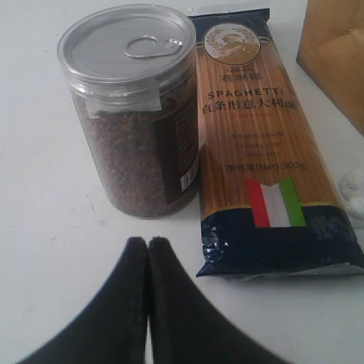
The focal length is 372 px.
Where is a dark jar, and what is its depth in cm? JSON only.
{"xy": [132, 129], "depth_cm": 19.9}
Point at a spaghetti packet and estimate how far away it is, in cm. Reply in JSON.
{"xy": [257, 137], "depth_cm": 26.5}
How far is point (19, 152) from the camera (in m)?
0.326
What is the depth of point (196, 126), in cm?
23.1
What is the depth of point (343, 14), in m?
0.269
